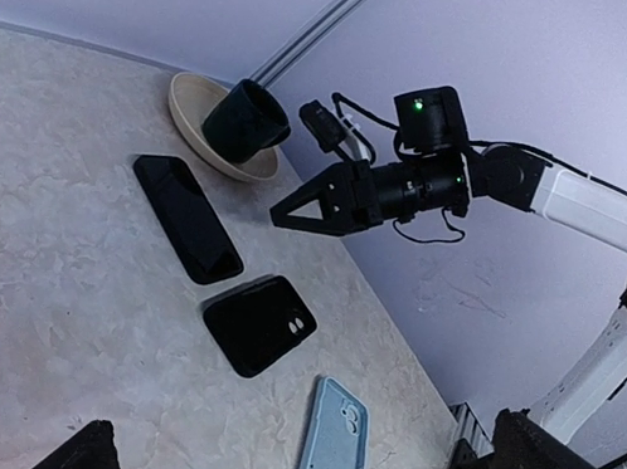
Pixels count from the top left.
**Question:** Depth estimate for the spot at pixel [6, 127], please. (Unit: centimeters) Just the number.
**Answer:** 31.1

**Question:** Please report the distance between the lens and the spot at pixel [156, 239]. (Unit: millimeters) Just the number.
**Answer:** 395

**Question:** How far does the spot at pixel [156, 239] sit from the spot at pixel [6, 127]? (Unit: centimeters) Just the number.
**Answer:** 17.3

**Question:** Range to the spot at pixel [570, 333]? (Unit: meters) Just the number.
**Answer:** 0.660

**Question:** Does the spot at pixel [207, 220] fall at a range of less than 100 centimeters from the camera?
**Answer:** yep

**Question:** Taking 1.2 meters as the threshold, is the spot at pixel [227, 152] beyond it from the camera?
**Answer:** nope

